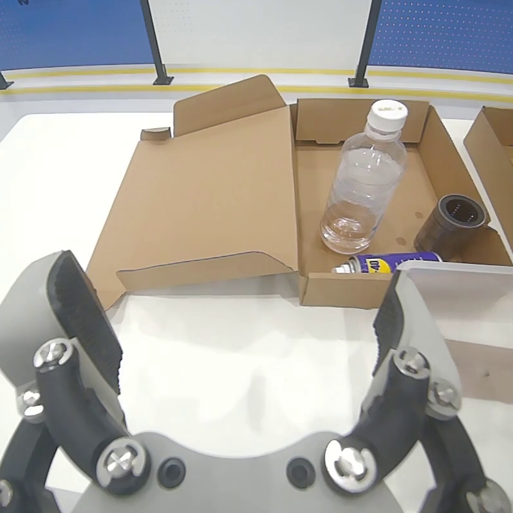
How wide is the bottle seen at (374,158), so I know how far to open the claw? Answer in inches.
Something like 2.3 inches.
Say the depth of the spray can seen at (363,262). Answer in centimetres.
It's roughly 33.4 centimetres from the lens.
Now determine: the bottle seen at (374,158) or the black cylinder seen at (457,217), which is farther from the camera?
The black cylinder sits farther back.
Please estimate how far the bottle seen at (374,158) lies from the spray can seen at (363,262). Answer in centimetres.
I'd say 11.2 centimetres.
